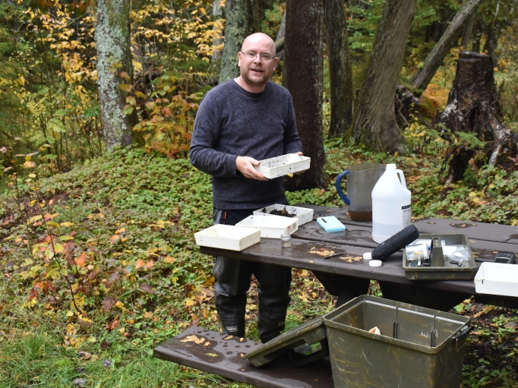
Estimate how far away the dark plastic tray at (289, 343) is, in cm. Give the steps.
Endpoints: (249, 362), (325, 327)
Actual span ≈ 38.9 cm
Apparent span = √((325 − 249)² + (362 − 327)²) = 84 px
Focal length ≈ 560 px
Depth = focal length × actual span / apparent span = 560 × 38.9 / 84 = 259.3 cm
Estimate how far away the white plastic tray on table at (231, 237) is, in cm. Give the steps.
Endpoints: (194, 233), (259, 241)
Actual span ≈ 37.0 cm
Apparent span = √((259 − 194)² + (241 − 233)²) = 65 px
Depth = focal length × actual span / apparent span = 560 × 37.0 / 65 = 318.8 cm
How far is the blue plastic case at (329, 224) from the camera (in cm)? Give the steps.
Endpoints: (316, 219), (345, 230)
Actual span ≈ 18.5 cm
Apparent span = √((345 − 316)² + (230 − 219)²) = 31 px
Depth = focal length × actual span / apparent span = 560 × 18.5 / 31 = 334.2 cm
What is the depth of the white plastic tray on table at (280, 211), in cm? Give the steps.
Endpoints: (254, 211), (312, 220)
Actual span ≈ 36.7 cm
Apparent span = √((312 − 254)² + (220 − 211)²) = 59 px
Depth = focal length × actual span / apparent span = 560 × 36.7 / 59 = 348.3 cm
